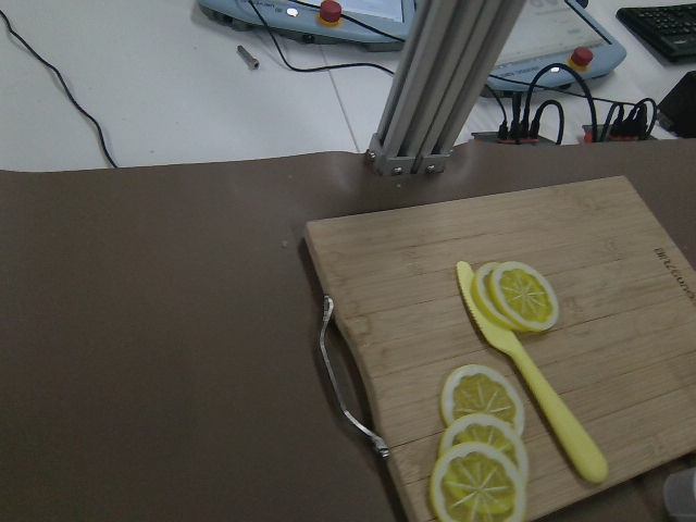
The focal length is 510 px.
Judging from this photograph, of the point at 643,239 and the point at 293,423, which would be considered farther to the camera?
the point at 643,239

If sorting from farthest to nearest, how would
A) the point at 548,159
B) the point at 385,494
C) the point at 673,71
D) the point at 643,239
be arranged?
the point at 673,71
the point at 548,159
the point at 643,239
the point at 385,494

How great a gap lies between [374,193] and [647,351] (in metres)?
0.26

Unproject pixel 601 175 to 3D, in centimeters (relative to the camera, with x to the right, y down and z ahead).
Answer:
(25.0, -8.7, 50.0)

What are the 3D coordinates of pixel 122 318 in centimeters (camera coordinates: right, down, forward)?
(-15.7, 3.8, 35.2)

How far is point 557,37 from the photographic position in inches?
29.38

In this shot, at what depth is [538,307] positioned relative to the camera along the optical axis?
398 mm

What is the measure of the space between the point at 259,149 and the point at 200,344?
29.0 cm

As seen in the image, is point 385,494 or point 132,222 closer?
point 385,494

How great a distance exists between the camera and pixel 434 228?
42.5 centimetres

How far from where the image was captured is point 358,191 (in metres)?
0.45

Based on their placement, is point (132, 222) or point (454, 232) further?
point (454, 232)

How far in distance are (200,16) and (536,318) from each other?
58.6cm

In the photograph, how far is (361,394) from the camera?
1.175 feet

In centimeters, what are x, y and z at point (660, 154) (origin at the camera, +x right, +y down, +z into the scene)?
(32.9, -11.5, 53.2)

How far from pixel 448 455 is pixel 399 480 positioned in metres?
0.04

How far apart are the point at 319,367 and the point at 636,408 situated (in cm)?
23.9

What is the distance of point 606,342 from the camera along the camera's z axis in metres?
0.40

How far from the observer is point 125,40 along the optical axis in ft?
2.09

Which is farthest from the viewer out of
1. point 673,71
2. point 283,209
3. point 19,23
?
point 673,71

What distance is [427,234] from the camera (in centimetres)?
42.1

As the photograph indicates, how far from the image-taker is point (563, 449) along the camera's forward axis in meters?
0.35

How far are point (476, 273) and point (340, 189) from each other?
13.7cm
